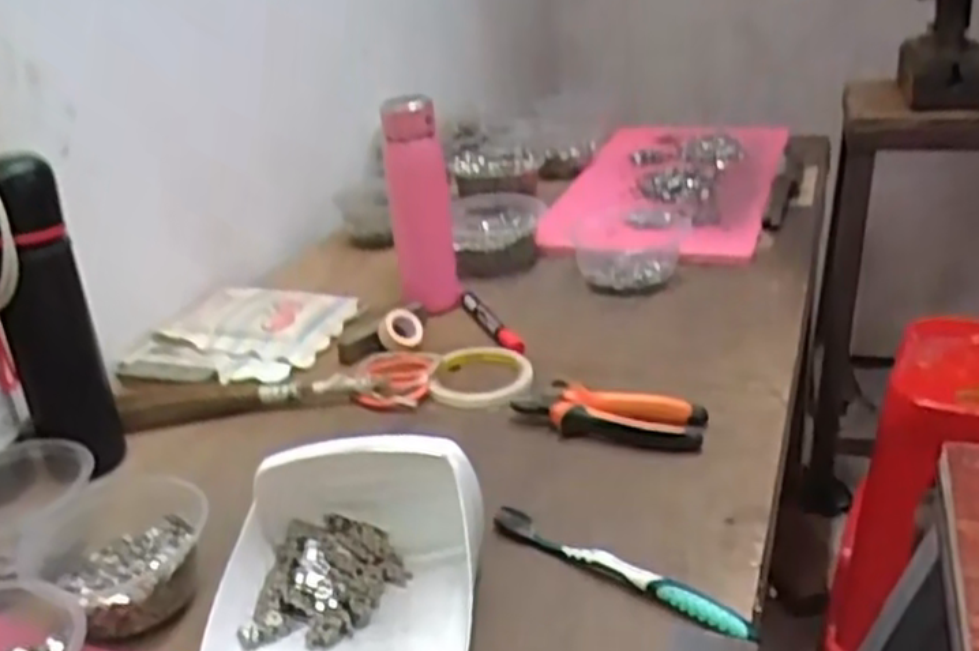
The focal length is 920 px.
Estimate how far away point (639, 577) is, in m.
0.57
